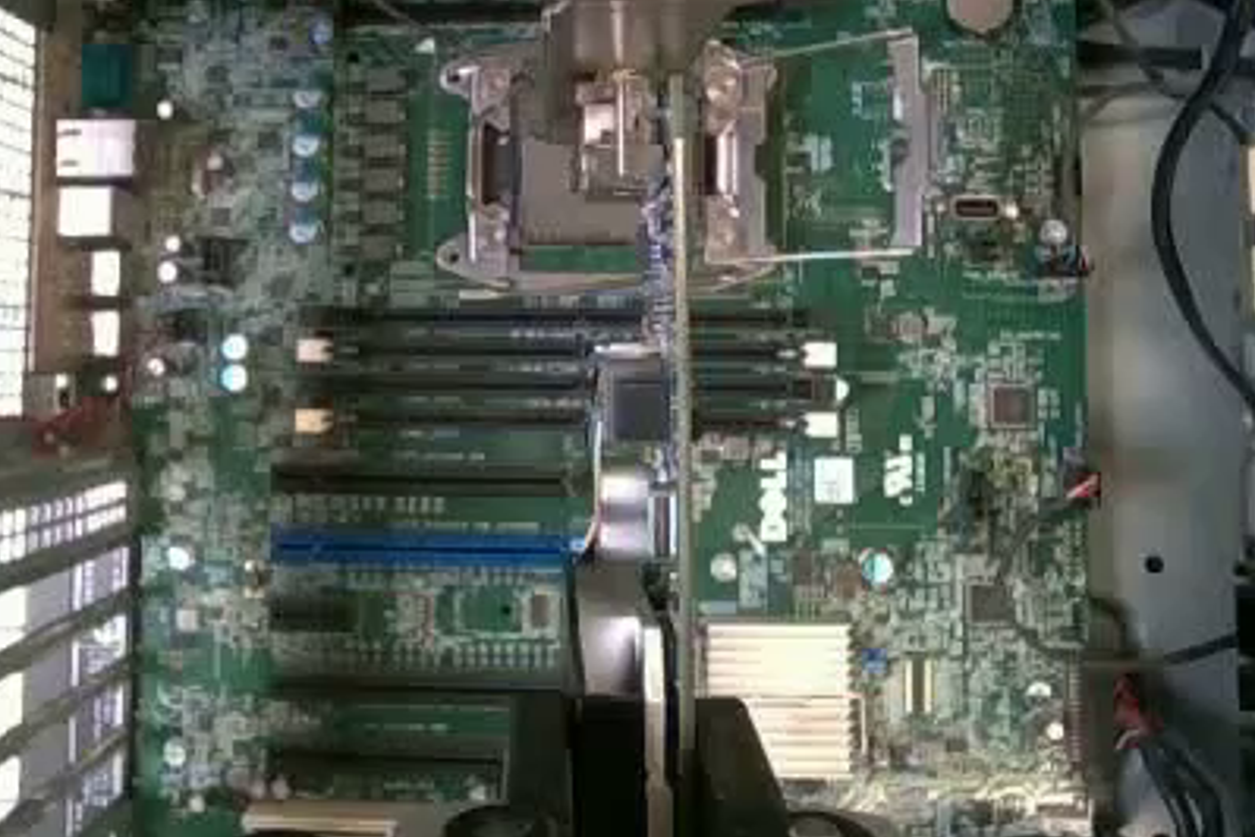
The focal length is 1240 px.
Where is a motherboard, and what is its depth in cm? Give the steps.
Location: (397, 401)
Opposite edges: (136, 381), (1083, 374)
Span in pixels = √((1083 − 136)² + (381 − 374)²) = 947 px
Actual span ≈ 28.3 cm
Depth = focal length × actual span ÷ span in pixels = 1240 × 28.3 ÷ 947 = 37.1 cm
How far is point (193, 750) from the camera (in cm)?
37.3
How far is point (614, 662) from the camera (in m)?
0.130
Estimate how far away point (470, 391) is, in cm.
37.3
